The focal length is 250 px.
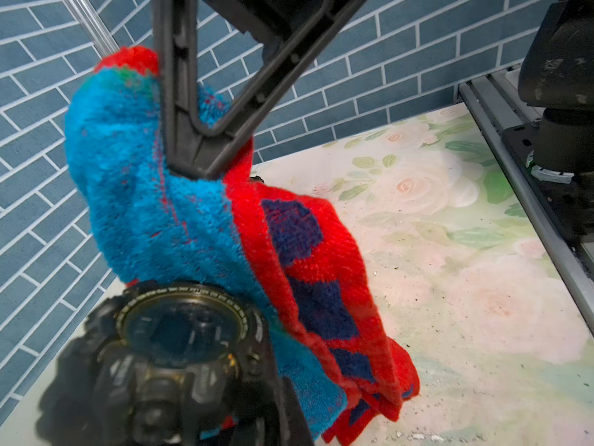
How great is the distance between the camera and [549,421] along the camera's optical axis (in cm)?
17.7

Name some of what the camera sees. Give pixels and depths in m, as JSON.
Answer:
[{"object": "red-and-blue cloth", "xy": [162, 216], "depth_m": 0.073}]

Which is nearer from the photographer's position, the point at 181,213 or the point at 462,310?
the point at 181,213

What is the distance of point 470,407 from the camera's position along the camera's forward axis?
19.2 centimetres

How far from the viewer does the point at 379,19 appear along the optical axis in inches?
19.59

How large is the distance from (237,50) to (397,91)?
35.5 cm

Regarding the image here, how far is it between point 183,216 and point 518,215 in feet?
1.158

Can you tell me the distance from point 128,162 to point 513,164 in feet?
1.407

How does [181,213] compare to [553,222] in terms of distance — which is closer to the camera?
[181,213]

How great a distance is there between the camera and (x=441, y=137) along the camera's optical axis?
449 mm

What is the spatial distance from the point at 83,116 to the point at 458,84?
641mm

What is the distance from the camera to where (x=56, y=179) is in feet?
1.545

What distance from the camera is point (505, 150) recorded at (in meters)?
0.375

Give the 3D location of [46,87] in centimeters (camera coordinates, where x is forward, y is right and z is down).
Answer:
(47.8, -51.9, -26.4)

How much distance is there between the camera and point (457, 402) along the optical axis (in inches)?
7.72

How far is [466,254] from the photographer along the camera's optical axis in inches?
11.15

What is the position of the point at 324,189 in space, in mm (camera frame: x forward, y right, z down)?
(463, 46, -54)

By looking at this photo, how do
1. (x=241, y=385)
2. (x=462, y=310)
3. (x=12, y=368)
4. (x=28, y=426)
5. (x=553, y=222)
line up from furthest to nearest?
(x=12, y=368), (x=28, y=426), (x=553, y=222), (x=462, y=310), (x=241, y=385)
